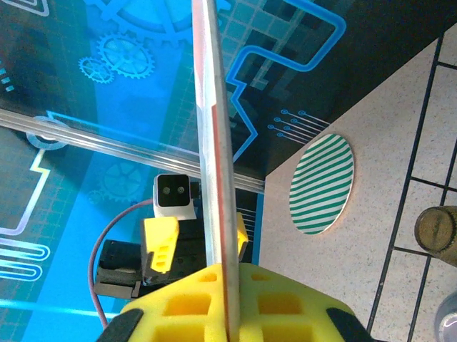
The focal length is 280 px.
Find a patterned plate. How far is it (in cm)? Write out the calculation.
Position in the image: (323, 178)
Opposite edges: (309, 234), (334, 134)
Size in pixels = sqrt((334 - 309)**2 + (234 - 134)**2) = 103 px
True size ~ 25.1 cm
Depth = focal length * true size / size in pixels = 280 * 25.1 / 103 = 68.2 cm
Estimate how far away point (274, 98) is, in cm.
66.5
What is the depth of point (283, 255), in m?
0.771
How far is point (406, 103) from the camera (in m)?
0.497
